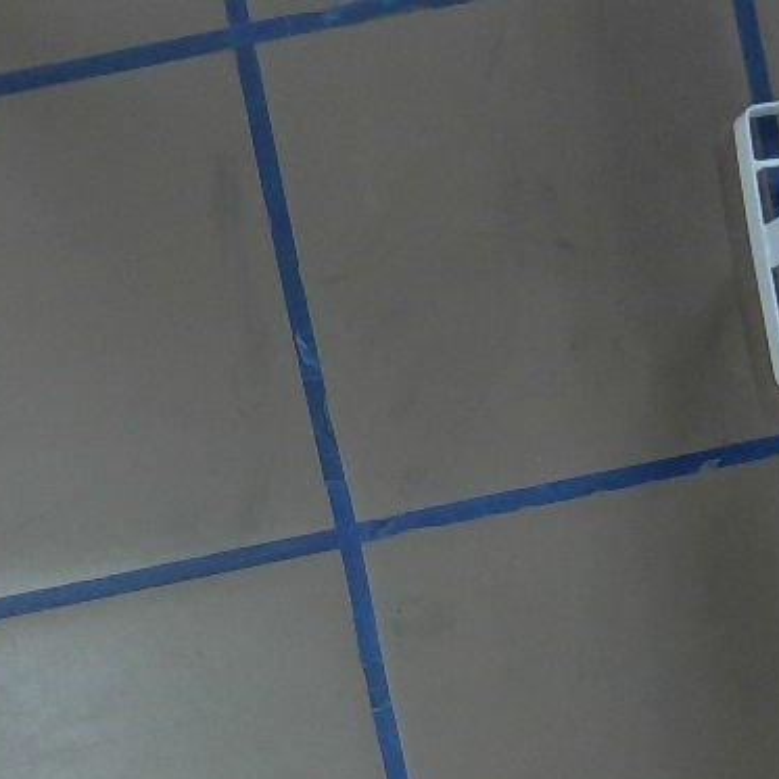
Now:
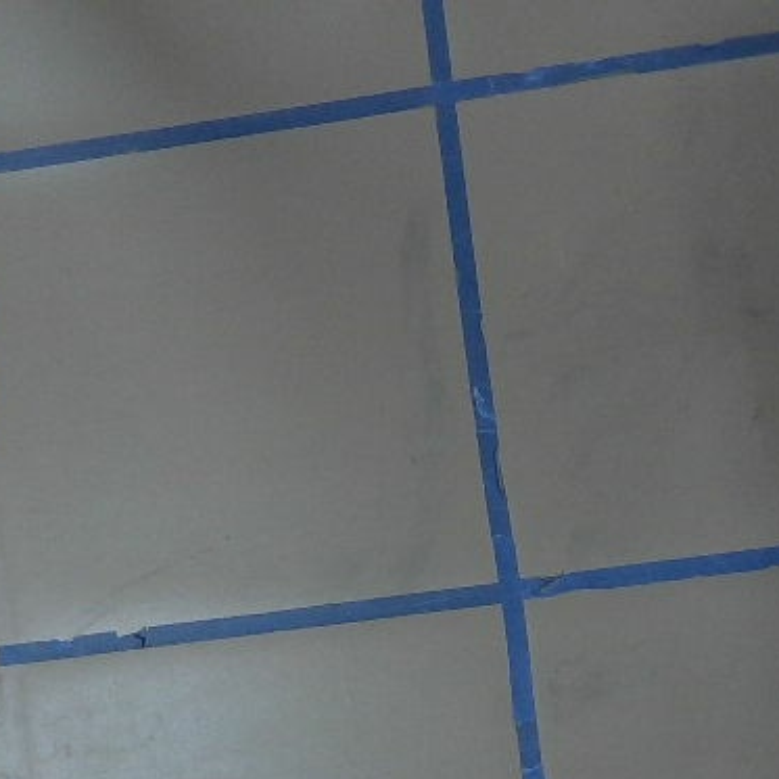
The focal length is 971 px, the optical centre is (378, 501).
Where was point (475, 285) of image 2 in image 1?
[289, 231]
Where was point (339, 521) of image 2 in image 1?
[171, 478]
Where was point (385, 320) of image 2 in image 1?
[201, 272]
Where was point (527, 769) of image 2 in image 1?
[376, 707]
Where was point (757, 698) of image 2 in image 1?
[590, 619]
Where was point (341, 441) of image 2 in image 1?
[166, 398]
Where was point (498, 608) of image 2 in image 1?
[336, 554]
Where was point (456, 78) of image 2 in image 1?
[253, 19]
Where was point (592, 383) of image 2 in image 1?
[412, 323]
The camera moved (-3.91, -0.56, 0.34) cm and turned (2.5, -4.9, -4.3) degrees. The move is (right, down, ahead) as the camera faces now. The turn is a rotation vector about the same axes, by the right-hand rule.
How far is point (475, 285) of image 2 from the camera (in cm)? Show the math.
In image 1: (289, 231)
Lens distortion: small
Without the rotation = (289, 231) rotated by (-2.5, 4.9, 4.3) degrees = (391, 274)
Disparity in x = 391 − 475 = -84 px
Pixels from centre = 391 − 378 = 13 px
Depth = (focal length × move right − pixels from centre × move ahead) ÷ disparity = (971 × (-3.91) − 13 × 0.34) ÷ (-84) = (-3796.61 − 4.42) ÷ (-84) = -3801.03 ÷ (-84) = 45.3 cm
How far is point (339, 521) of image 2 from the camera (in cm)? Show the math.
In image 1: (171, 478)
Lens distortion: small
Without the rotation = (171, 478) rotated by (-2.5, 4.9, 4.3) degrees = (257, 508)
Disparity in x = 257 − 339 = -82 px
Pixels from centre = 257 − 378 = -121 px
Depth = (focal length × move right − pixels from centre × move ahead) ÷ disparity = (971 × (-3.91) − (-121) × 0.34) ÷ (-82) = (-3796.61 − (-41.14)) ÷ (-82) = -3755.47 ÷ (-82) = 45.8 cm
